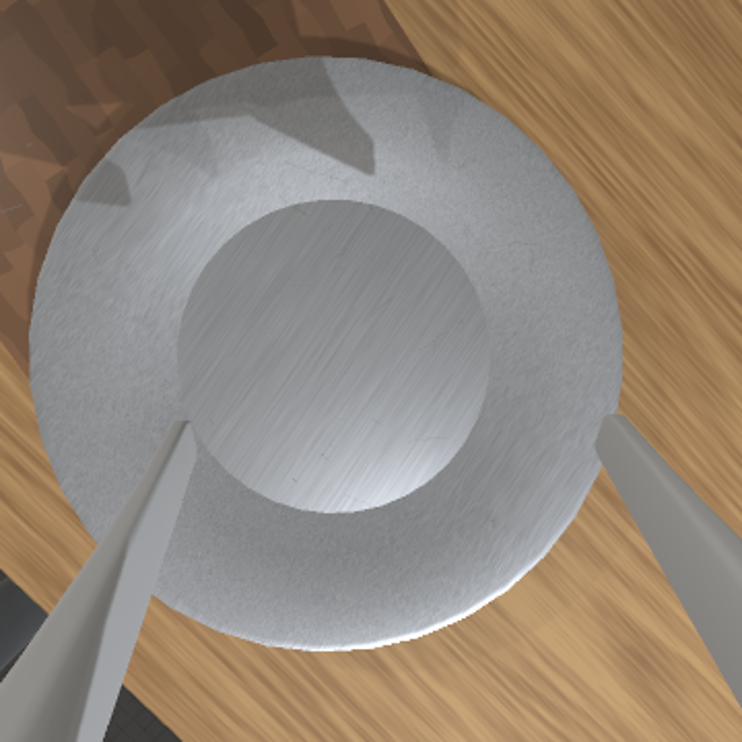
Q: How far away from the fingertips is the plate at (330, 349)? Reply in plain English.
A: Right now, the plate is 0.111 m from the gripper tips.
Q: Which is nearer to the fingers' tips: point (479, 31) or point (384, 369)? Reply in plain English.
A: If you compare point (479, 31) and point (384, 369), the one nearest the gripper jaws is point (384, 369).
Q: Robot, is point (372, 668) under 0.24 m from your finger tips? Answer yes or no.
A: Yes.
